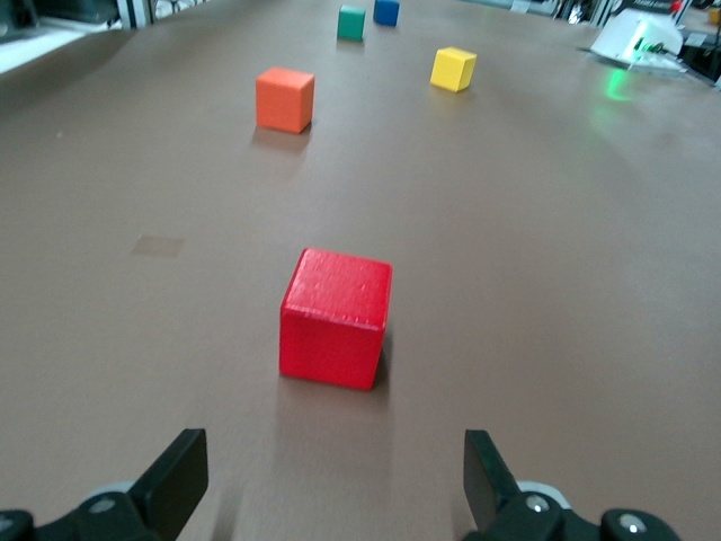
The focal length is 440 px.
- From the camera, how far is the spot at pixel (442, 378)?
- approximately 23.7 centimetres
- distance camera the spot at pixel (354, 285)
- approximately 21.3 centimetres
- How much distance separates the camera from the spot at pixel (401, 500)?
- approximately 18.3 centimetres
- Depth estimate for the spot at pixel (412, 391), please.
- approximately 22.7 centimetres
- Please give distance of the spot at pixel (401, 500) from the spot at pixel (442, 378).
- approximately 7.2 centimetres
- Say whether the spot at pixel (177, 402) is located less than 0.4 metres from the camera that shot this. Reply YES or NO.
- YES
